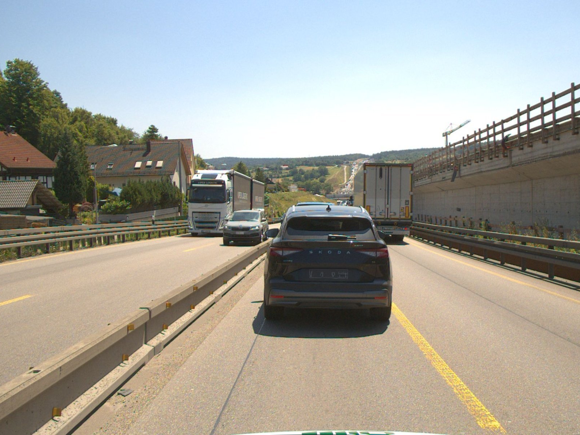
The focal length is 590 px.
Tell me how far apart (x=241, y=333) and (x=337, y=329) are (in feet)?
4.18

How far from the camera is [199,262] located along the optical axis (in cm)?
1780

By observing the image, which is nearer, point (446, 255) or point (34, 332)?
point (34, 332)

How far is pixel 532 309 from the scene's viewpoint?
9459 mm

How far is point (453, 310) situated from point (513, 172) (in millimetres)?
20284

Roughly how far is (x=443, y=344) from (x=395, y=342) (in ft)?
1.85

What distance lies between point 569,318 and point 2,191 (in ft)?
171

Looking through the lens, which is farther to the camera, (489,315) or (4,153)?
(4,153)

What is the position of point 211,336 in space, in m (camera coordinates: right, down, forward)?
(-0.98, 1.41, 7.37)

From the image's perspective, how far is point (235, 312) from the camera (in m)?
9.05

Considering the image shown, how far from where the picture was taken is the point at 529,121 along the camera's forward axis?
23.9 metres

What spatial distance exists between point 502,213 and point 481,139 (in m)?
4.05

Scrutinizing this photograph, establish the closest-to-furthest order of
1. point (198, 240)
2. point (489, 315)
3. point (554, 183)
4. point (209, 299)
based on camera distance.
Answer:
point (489, 315) → point (209, 299) → point (554, 183) → point (198, 240)

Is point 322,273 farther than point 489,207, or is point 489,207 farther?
point 489,207

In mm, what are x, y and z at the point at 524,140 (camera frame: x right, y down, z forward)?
(10181, -3197, 24983)

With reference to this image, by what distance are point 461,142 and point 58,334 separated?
3190 centimetres

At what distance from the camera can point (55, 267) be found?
16404 mm

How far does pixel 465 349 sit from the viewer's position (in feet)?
21.8

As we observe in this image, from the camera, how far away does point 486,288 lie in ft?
39.2

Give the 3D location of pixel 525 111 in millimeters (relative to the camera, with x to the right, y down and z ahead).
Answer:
(9978, -4291, 24377)

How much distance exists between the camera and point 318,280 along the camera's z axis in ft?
24.3

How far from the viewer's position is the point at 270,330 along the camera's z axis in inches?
301

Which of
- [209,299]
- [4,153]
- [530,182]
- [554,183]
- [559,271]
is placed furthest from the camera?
[4,153]
